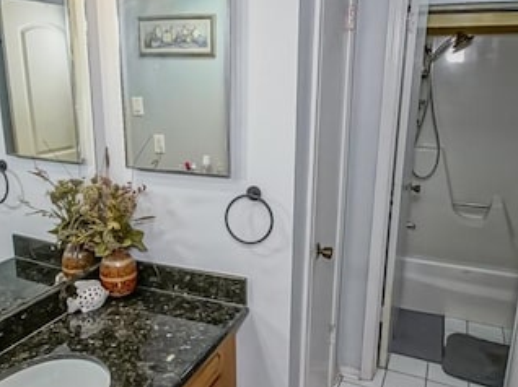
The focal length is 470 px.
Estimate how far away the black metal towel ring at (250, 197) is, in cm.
152.5
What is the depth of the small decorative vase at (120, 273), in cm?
162.1
